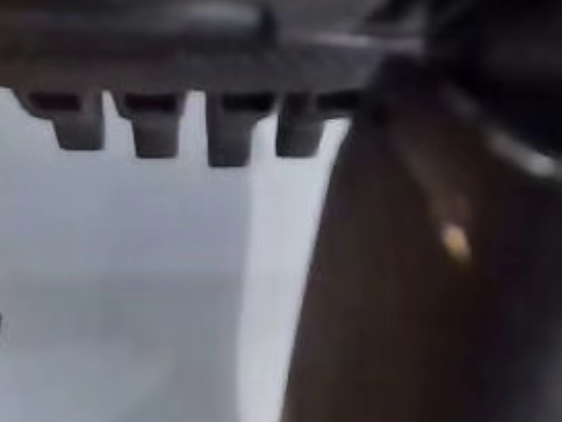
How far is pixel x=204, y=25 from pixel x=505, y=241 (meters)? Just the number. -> 0.031
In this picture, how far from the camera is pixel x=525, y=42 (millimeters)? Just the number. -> 53
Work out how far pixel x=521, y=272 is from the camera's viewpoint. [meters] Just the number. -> 0.046
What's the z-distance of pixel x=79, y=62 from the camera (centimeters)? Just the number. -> 6.4
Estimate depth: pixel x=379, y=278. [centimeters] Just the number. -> 5.6
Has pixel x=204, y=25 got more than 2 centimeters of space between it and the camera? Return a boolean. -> true
